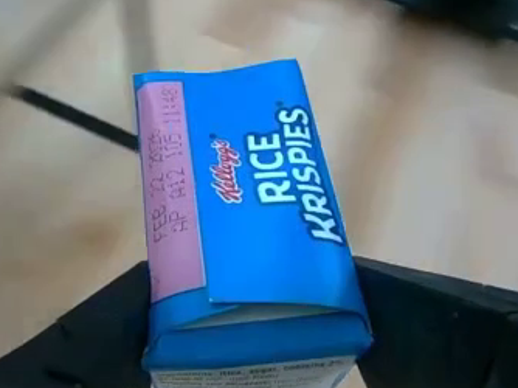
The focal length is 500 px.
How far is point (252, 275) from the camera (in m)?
0.089
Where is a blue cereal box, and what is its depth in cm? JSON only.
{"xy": [261, 337], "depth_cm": 8.9}
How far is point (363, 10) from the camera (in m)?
0.416
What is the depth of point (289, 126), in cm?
11.1
